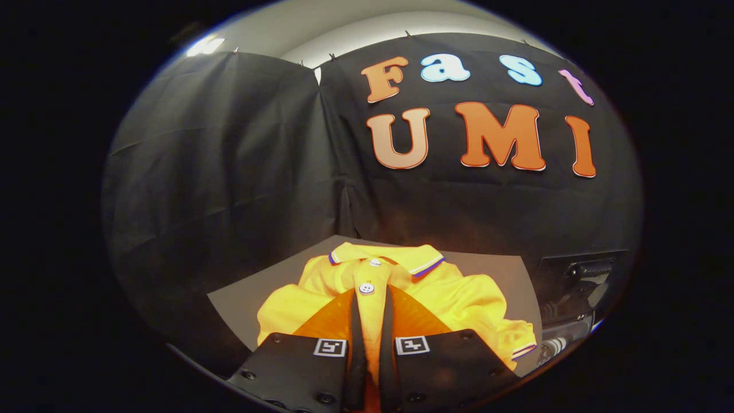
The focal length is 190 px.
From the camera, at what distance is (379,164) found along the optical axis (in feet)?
3.038

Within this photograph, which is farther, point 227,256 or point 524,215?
point 524,215

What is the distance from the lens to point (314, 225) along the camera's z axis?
879 mm

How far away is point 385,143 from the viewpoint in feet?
2.840

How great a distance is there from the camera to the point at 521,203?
60.2cm

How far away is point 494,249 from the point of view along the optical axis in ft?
2.394

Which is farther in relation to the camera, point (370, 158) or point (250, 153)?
point (370, 158)

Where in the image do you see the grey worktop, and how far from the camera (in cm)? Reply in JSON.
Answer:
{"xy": [241, 301], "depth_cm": 22.5}

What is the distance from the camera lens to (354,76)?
0.810 metres

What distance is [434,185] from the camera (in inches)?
31.87

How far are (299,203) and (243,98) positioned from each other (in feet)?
2.049

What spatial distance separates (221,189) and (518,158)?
114.7cm

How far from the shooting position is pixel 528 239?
61.1 centimetres

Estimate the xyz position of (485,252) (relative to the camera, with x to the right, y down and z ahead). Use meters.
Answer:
(0.556, 0.242, 0.758)

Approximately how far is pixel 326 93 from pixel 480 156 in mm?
945

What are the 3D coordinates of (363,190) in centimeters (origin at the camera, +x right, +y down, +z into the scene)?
(-5.0, -12.5, 103.4)

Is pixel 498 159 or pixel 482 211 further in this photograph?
pixel 482 211

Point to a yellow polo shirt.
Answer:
(459,298)

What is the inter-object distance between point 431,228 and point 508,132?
0.651m
